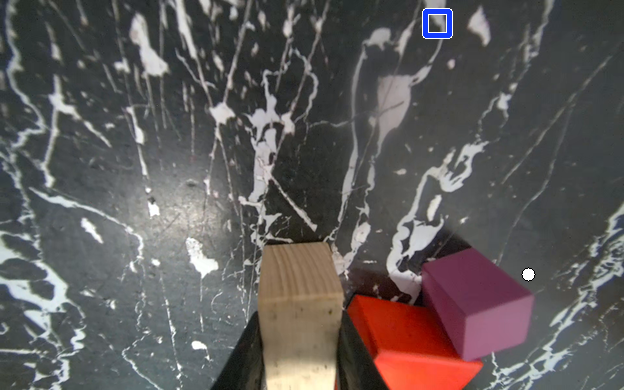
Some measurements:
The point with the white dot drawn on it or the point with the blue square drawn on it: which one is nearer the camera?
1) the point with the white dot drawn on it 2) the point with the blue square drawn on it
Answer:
2
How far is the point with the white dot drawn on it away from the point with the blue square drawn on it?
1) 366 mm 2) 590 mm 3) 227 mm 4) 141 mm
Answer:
4
